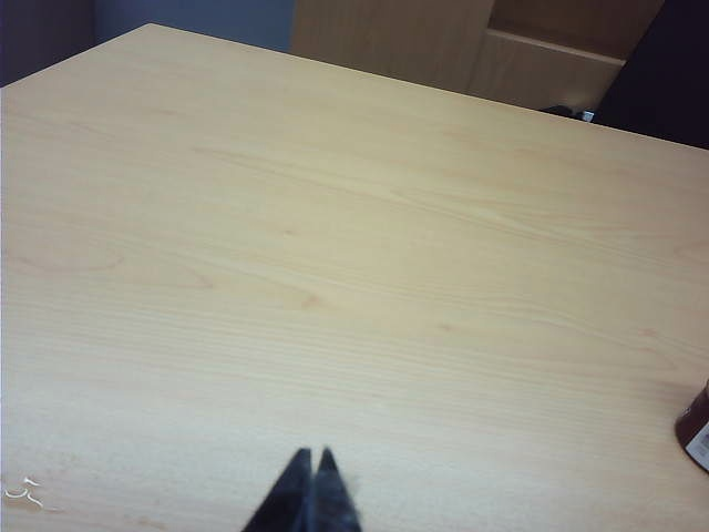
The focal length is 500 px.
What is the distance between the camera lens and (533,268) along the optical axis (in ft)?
1.435

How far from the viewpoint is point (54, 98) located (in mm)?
532

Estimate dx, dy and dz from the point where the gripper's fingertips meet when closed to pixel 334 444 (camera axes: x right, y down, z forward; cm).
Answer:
(-0.6, 5.2, 16.0)

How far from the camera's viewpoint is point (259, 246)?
0.386 meters

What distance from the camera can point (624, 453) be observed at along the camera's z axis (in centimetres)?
28.7

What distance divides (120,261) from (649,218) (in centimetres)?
55.1

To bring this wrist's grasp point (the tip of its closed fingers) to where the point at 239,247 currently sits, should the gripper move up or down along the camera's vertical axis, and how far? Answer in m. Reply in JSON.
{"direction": "up", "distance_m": 0.053}

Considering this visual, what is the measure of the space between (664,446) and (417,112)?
0.564 m

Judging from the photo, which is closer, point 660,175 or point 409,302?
point 409,302

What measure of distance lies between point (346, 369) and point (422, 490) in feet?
0.267

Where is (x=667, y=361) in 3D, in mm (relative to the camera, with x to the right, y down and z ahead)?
(220, 69, 367)

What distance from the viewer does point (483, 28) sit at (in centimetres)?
138.5

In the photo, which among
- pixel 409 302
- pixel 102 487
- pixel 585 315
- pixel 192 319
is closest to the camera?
pixel 102 487

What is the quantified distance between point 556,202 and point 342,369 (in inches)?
14.99

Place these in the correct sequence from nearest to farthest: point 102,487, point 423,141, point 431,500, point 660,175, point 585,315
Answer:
1. point 102,487
2. point 431,500
3. point 585,315
4. point 423,141
5. point 660,175

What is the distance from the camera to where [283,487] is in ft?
0.278

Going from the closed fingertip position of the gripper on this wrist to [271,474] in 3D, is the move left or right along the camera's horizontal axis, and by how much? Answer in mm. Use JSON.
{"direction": "left", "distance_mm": 34}

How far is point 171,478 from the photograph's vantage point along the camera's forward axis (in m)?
0.225

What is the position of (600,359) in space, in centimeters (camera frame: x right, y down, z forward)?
(16.5, 6.4, 35.3)

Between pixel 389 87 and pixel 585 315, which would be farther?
pixel 389 87

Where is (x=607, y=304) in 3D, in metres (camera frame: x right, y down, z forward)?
(0.200, 0.030, 0.414)

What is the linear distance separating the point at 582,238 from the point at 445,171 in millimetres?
167

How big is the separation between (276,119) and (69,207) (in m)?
0.291

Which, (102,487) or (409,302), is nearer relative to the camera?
(102,487)

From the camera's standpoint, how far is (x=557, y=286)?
42.3 cm

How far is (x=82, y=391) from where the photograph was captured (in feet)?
0.829

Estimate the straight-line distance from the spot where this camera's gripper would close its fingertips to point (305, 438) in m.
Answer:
0.169
